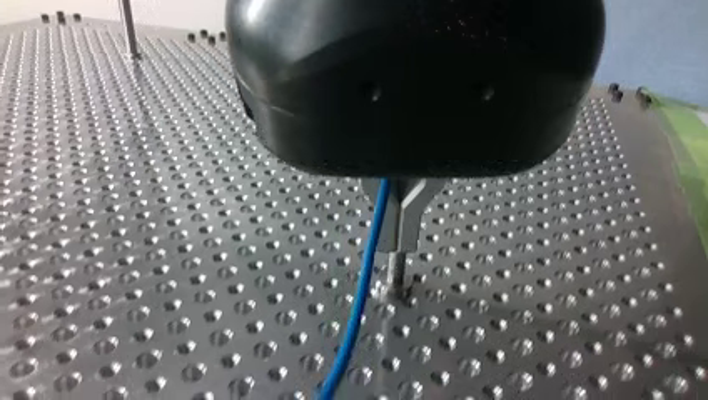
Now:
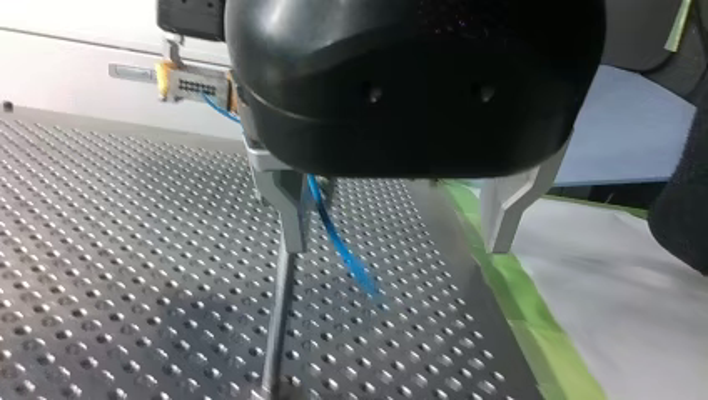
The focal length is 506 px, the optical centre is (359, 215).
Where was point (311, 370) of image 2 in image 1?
[446, 291]
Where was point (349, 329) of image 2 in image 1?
[499, 256]
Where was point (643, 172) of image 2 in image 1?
out of view
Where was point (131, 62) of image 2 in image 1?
out of view
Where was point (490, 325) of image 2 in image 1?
[686, 273]
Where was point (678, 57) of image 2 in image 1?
out of view
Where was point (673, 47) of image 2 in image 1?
out of view
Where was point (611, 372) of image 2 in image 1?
out of view
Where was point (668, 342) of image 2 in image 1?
out of view
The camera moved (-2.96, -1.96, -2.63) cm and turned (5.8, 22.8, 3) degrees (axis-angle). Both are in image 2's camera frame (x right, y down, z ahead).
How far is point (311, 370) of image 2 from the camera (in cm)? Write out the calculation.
Match in image 1: (446, 291)
Lens distortion: small
Corrected for the turn = (446, 291) rotated by (-5.8, -22.8, -3) degrees = (247, 347)
Shift in x = 247 − 311 = -64 px
Pixels from centre = 247 − 359 = -112 px
Depth = (focal length × move right − pixels from centre × move ahead) / shift = (506 × (-2.96) − (-112) × (-2.63)) / (-64) = (-1497.76 − 294.56) / (-64) = -1792.32 / (-64) = 28.0 cm
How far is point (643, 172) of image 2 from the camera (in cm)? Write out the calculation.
Match in image 1: out of view, so can't triangulate
Estimated depth ≈ 74.1 cm
